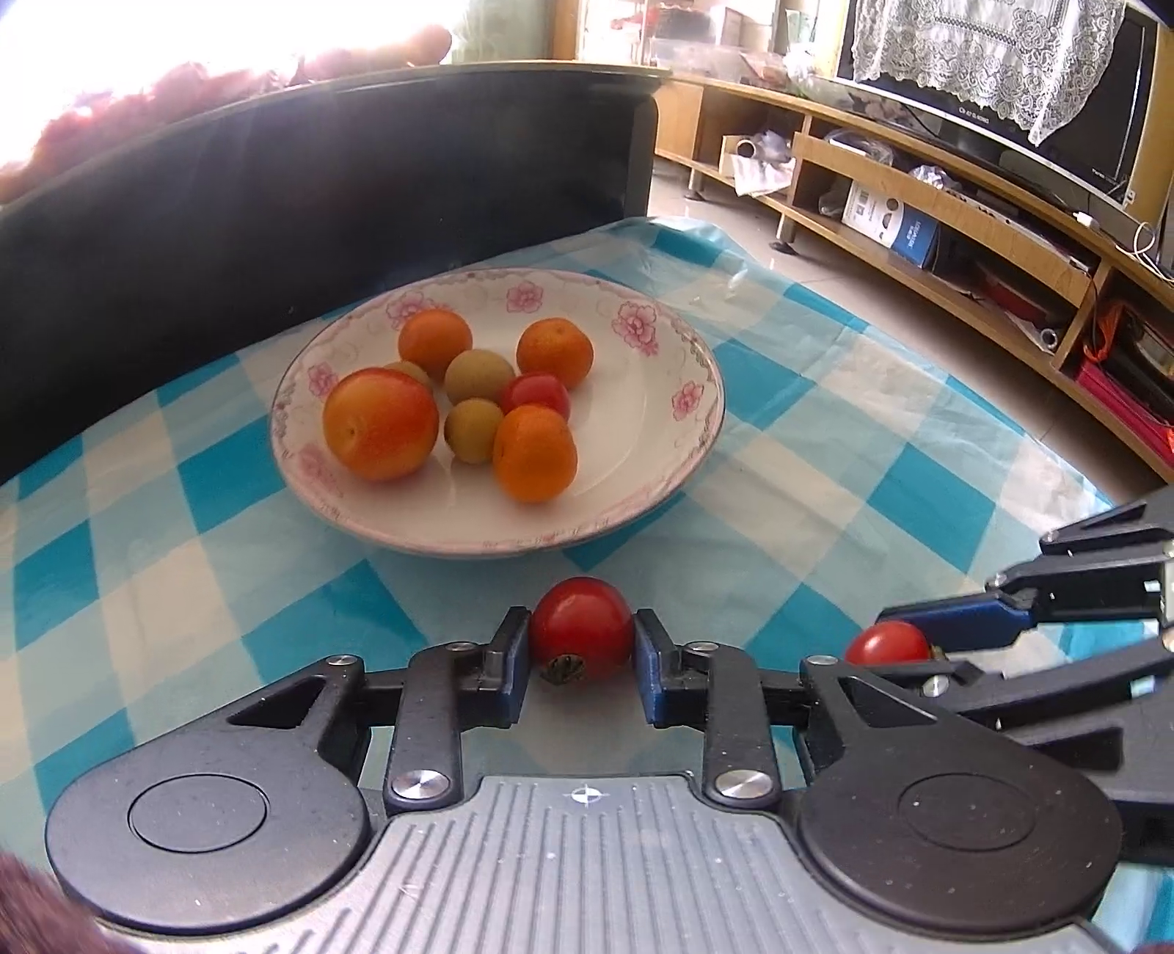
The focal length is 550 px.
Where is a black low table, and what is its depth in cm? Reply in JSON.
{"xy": [294, 184], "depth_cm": 22.7}
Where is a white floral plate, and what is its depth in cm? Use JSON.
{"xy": [639, 412], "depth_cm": 22.3}
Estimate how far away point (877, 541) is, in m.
0.193
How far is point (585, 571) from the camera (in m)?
0.182
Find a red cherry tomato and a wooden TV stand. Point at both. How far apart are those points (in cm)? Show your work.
Red cherry tomato: pixel (582, 628), depth ≈ 13.6 cm
Wooden TV stand: pixel (954, 206), depth ≈ 70.3 cm
Gap across the image ≈ 84.6 cm
Depth gap = 70.3 − 13.6 = 56.7 cm
Distance = √(gap across the image² + depth gap²) = √(84.6² + 56.7²) = 101.8 cm
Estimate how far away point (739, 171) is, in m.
1.101
